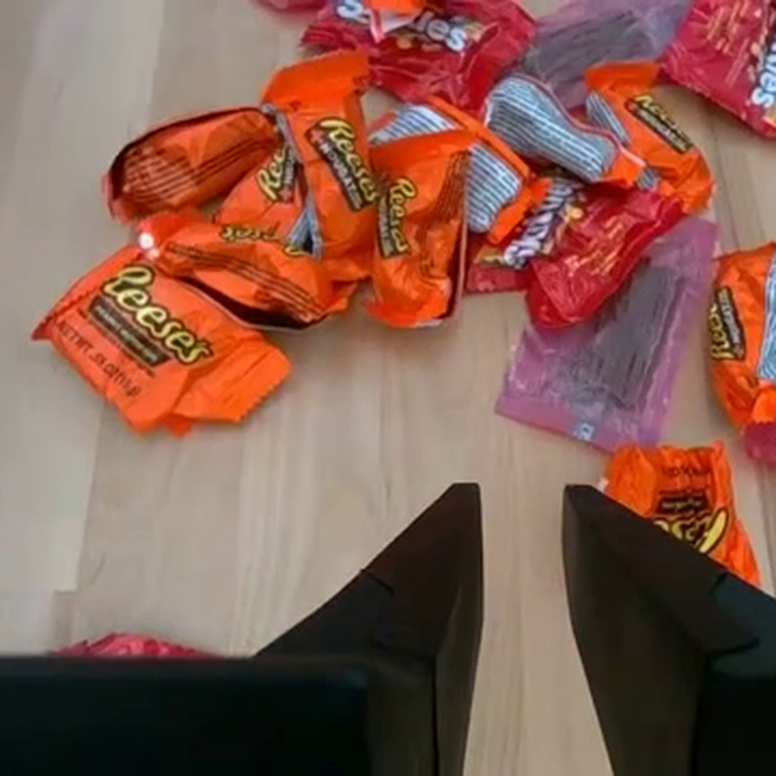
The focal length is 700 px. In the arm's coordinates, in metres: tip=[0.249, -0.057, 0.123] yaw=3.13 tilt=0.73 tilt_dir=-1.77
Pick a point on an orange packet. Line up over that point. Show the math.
Orange packet: pixel (690, 501)
Going straight down, the gripper lands at: (435, 593)
Error right in the picture ≈ 0.084 m
Error up in the picture ≈ 0.029 m
Picture right, in the arm's axes = (cos(yaw), sin(yaw)) = (cos(3.13), sin(3.13)) = (-1.000, 0.012)
Picture up, in the arm's axes = (-sin(yaw), cos(yaw)) = (-0.012, -1.000)
Move = error right * picture right + error up * picture up = 0.084 * (-1.000, 0.012) + 0.029 * (-0.012, -1.000) = (-0.084, -0.028) m
Target = tip + move = (0.249, -0.057) + (-0.084, -0.028) = (0.165, -0.085) m
Distance to move = sqrt((-0.084)^2 + (-0.028)^2) = 0.089 m
Lined up before the move (within 0.02 m)? 0.089 >= 0.02, so no
